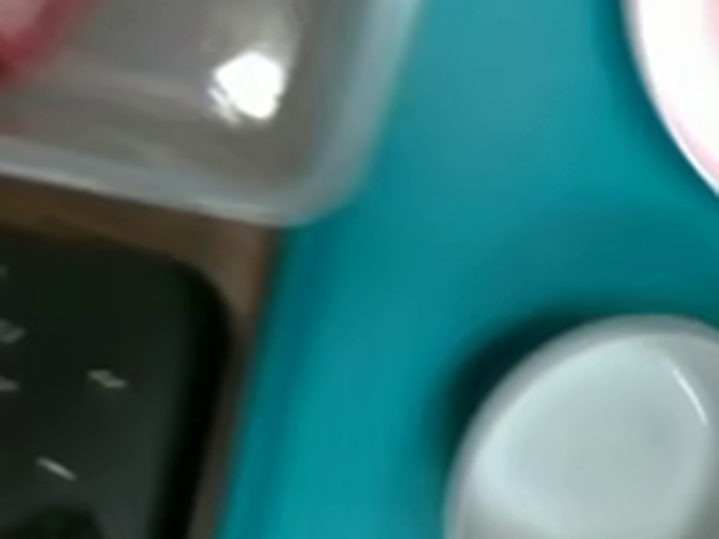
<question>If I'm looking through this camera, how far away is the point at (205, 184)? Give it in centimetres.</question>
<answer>26.9</answer>
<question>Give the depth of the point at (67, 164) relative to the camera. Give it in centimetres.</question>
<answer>26.6</answer>
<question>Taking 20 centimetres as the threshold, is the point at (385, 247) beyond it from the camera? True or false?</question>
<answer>True</answer>
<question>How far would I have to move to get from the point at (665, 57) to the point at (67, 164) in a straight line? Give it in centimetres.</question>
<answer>19.0</answer>
